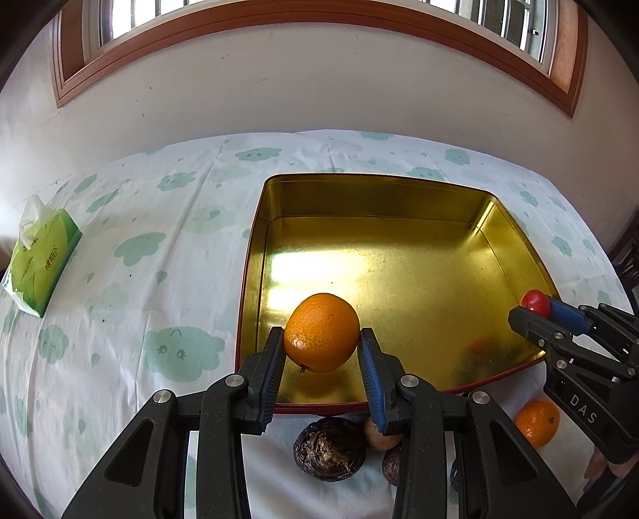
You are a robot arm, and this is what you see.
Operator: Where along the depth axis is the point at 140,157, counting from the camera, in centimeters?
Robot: 33.6 centimeters
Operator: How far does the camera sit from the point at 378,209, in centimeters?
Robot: 23.3 centimeters
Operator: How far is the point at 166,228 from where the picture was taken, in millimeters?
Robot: 223 millimeters
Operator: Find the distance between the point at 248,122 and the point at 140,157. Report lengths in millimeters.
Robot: 248 millimeters
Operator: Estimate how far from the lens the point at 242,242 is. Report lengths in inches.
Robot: 8.4 inches
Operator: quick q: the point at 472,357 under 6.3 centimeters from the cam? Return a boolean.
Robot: False
